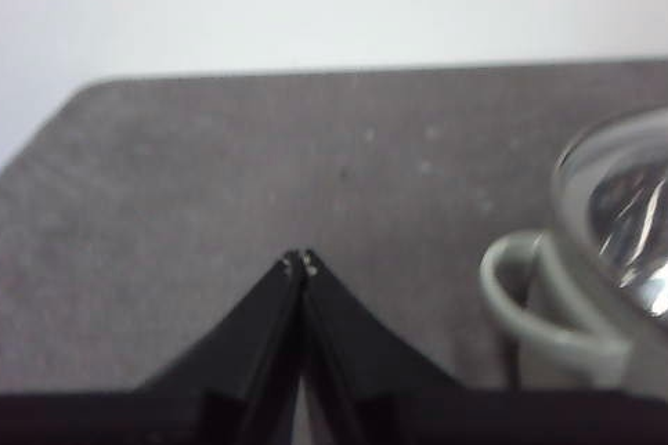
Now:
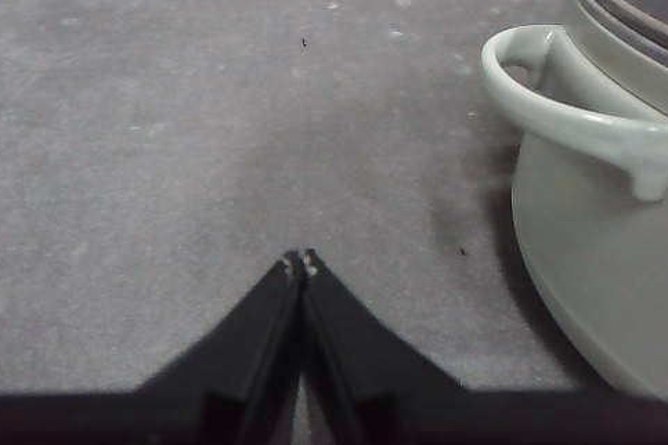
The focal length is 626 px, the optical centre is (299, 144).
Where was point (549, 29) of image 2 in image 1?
[537, 234]
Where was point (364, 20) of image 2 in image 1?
[397, 151]
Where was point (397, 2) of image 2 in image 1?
[427, 132]
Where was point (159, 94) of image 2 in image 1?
[220, 225]
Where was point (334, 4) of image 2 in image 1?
[370, 134]
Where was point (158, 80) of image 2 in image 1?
[218, 211]
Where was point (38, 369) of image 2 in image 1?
out of view
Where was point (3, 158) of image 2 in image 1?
[92, 287]
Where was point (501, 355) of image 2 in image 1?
out of view
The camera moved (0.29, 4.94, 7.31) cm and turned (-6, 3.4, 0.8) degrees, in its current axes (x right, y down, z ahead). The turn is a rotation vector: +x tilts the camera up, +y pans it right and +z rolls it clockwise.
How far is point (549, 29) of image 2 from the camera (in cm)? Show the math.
Match in image 1: (537, 234)
Lens distortion: small
Without the rotation = (537, 234) rotated by (6, -3.4, -0.8) degrees = (494, 164)
Shift in y = 164 − 29 = 135 px
Pixels from centre = 164 − 144 = 20 px
Depth = (focal length × move down − pixels from centre × move ahead) / shift = (626 × 4.94 − 20 × 7.31) / 135 = (3092.44 − 146.2) / 135 = 2946.24 / 135 = 21.8 cm
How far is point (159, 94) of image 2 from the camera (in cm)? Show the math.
Match in image 1: (220, 225)
Lens distortion: small
Without the rotation = (220, 225) rotated by (6, -3.4, -0.8) degrees = (183, 161)
Shift in y = 161 − 94 = 67 px
Pixels from centre = 161 − 144 = 17 px
Depth = (focal length × move down − pixels from centre × move ahead) / shift = (626 × 4.94 − 17 × 7.31) / 67 = (3092.44 − 124.27) / 67 = 2968.17 / 67 = 44.3 cm
